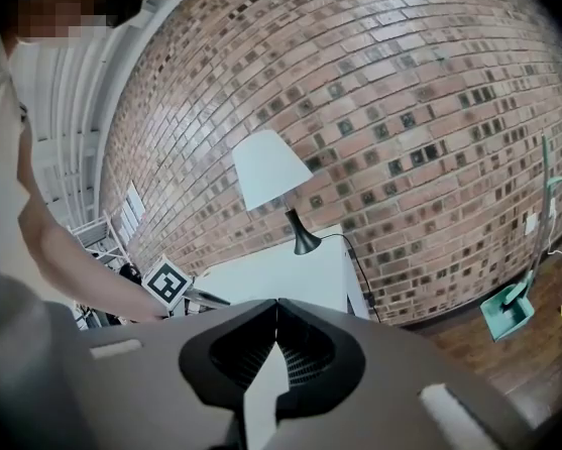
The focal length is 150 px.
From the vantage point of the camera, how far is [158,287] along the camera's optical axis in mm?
200

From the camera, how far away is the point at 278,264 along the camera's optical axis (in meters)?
0.476

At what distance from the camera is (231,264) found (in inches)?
28.33

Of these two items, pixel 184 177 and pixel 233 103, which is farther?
pixel 184 177

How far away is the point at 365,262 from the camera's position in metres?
0.558

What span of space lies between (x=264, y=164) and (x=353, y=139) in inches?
11.96

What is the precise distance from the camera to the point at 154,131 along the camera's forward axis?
25.96 inches

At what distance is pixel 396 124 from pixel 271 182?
43.1 cm

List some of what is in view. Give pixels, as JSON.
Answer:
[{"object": "teal dustpan", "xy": [509, 308]}]

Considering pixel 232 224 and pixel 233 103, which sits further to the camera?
pixel 232 224

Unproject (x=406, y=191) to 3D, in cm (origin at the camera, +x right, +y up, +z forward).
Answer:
(41.3, 11.1, 41.8)

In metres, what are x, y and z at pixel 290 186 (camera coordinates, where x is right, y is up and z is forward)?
(0.021, 0.090, 0.346)

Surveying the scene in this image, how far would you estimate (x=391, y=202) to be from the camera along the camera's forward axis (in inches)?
17.64

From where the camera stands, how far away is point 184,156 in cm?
65.3

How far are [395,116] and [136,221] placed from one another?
1.901 metres

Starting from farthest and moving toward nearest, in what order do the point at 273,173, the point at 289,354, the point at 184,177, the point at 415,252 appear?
the point at 184,177, the point at 415,252, the point at 273,173, the point at 289,354

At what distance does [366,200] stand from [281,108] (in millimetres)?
429

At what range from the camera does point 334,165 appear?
0.471m
